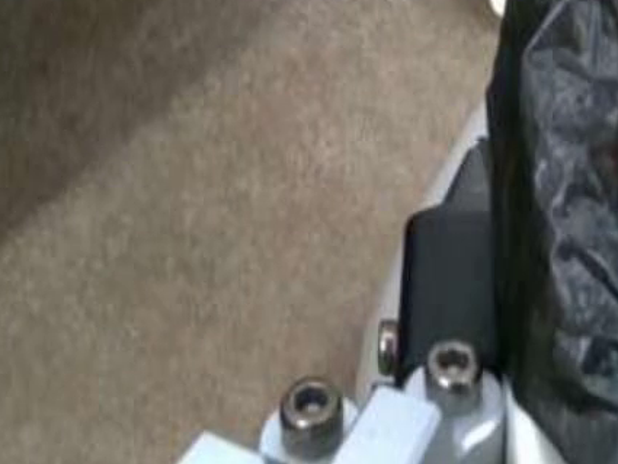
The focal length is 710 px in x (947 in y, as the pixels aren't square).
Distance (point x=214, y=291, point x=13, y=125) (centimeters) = 14.6
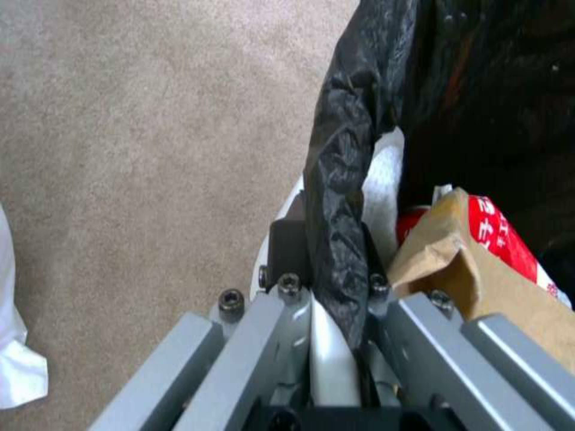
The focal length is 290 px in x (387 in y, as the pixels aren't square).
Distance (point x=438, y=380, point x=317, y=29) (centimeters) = 72.0
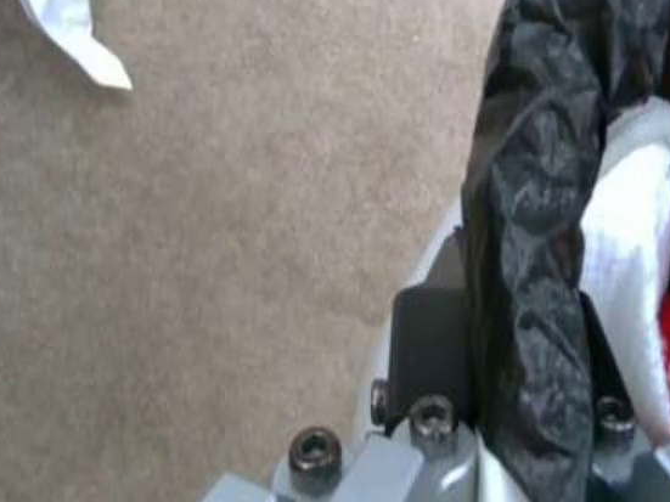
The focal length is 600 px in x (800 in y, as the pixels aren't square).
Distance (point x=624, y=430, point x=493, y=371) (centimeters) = 2.2
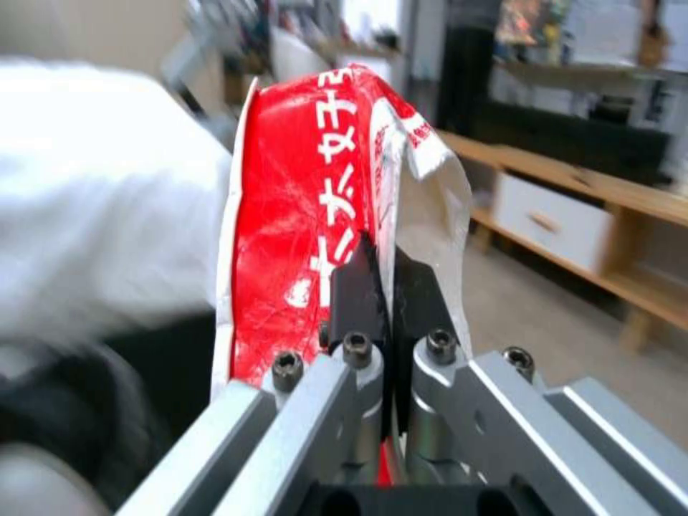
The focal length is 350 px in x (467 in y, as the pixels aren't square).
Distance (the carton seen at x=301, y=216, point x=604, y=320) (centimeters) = 161.7
